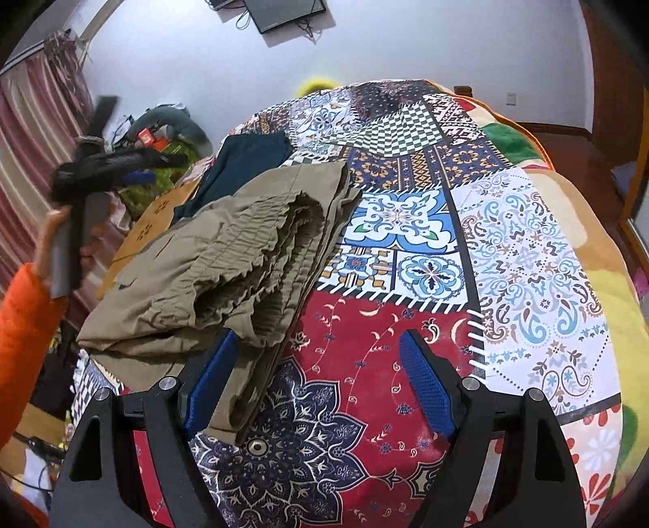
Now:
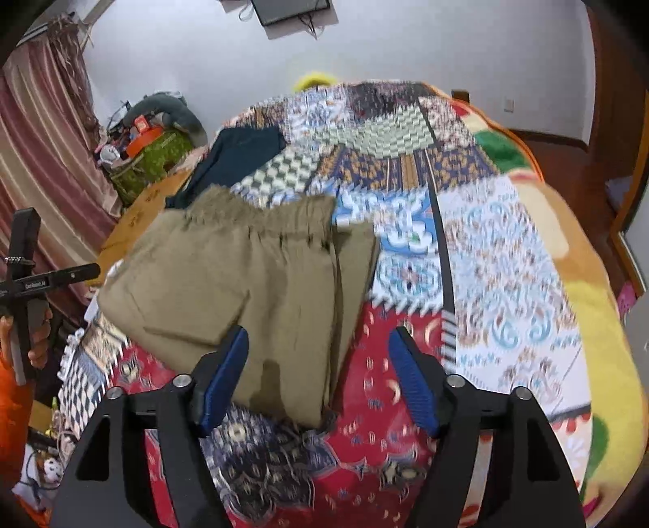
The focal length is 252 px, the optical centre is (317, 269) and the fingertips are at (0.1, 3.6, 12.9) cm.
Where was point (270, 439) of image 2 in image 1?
[294, 454]
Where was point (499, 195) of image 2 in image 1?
[514, 188]
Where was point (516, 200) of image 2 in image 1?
[531, 191]
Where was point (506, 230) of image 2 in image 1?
[524, 222]
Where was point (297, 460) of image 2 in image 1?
[324, 474]
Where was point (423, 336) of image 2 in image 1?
[449, 335]
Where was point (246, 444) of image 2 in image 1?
[268, 460]
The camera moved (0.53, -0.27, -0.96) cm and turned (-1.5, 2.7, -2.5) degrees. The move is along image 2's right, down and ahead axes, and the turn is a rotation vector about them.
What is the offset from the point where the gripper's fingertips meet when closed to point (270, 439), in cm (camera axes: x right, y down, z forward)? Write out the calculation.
Match in image 1: (294, 454)
Lens distortion: too large to triangulate
Estimated depth ~ 12.2 cm
Right of the camera ~ -2.8 cm
Down from the camera ~ 10.0 cm
Offset = (right, down, depth) - fingertips = (-2.8, 10.0, 12.2) - (0.1, 3.6, 12.9) = (-2.9, 6.4, -0.7) cm
Between the fingers? no
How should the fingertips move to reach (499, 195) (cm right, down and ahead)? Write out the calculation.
Match in image 1: (514, 188)
Lens distortion: too large to triangulate
Estimated depth ~ 21.0 cm
Right of the camera ~ 19.8 cm
Down from the camera ~ -7.9 cm
Offset = (right, down, depth) - fingertips = (19.8, -7.9, 21.0) - (0.1, 3.6, 12.9) = (19.7, -11.5, 8.1) cm
Between the fingers? no
